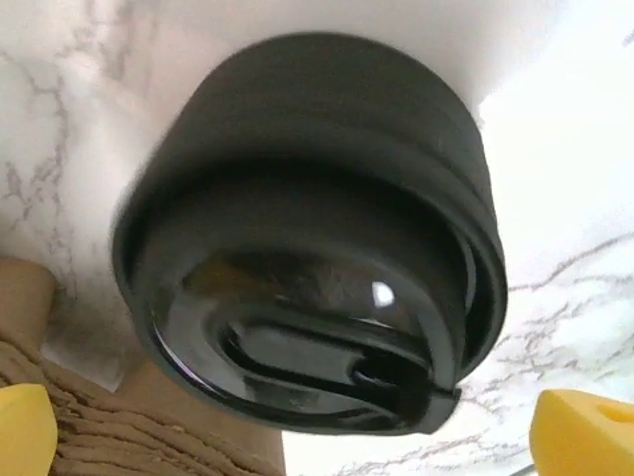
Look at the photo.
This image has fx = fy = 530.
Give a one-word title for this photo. Lids
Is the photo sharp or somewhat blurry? Somewhat blurry
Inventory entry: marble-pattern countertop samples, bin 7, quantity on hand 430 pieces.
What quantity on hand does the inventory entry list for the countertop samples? 430 pieces
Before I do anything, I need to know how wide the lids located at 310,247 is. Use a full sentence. Measured across, the lids located at 310,247 comes to 6.7 cm.
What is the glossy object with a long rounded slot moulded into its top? It looks like a black plastic lid for a drink cup.
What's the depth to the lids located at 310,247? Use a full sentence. The camera sees the lids located at 310,247 at a depth of 9.0 cm.
